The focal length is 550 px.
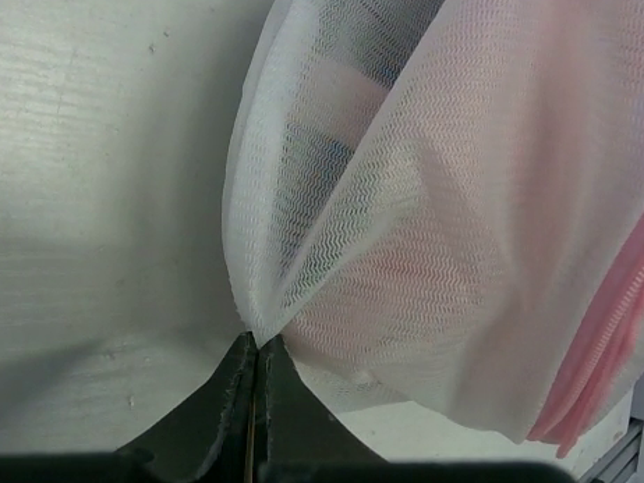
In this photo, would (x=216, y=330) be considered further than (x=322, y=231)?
Yes

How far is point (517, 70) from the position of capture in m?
0.12

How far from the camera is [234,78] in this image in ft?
0.57

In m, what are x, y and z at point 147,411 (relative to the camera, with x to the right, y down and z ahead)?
(-0.054, 0.052, 0.163)

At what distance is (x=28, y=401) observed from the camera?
5.34 inches

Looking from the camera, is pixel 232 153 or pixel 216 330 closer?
pixel 232 153

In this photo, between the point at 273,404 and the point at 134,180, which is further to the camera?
the point at 134,180

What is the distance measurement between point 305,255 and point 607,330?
2.80 inches

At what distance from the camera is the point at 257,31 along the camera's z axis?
17.9 centimetres

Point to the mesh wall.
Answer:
(257,340)

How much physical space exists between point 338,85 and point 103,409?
0.363ft

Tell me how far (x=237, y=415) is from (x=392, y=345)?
59 mm

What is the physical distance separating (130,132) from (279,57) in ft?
0.16

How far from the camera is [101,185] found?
0.474 ft

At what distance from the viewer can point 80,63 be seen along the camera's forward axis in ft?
0.45

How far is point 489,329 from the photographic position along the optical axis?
13.8cm

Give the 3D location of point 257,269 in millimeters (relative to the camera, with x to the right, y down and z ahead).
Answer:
(-16, 7, 130)

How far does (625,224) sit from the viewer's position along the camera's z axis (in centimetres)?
12.0
